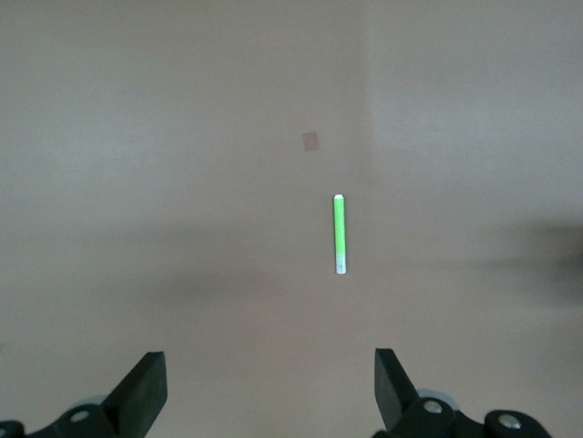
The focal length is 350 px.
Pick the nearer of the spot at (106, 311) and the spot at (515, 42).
the spot at (515, 42)
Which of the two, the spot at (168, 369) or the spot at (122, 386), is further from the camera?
the spot at (168, 369)
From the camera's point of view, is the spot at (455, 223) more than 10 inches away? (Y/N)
Y
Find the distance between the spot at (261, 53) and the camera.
22.1 inches
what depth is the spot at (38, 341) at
25.8 inches
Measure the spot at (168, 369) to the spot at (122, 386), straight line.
23.4 inches
